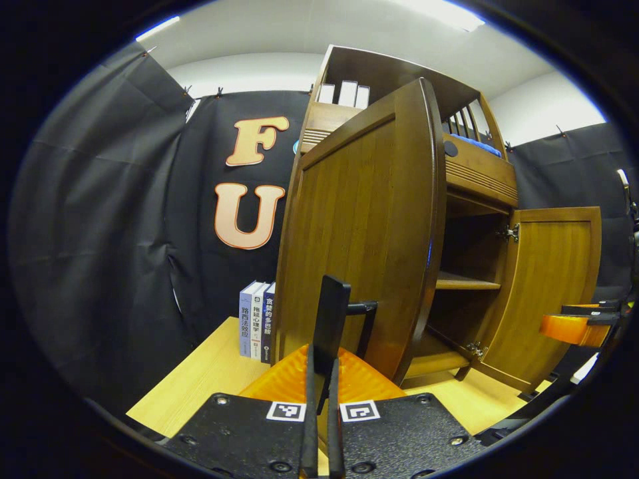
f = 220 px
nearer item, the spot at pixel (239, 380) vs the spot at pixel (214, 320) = The spot at pixel (239, 380).
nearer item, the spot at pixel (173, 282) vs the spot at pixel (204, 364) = The spot at pixel (204, 364).
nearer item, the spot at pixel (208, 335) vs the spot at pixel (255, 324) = The spot at pixel (255, 324).
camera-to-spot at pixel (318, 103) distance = 4.7 inches.
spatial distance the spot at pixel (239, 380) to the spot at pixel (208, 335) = 7.9 inches.
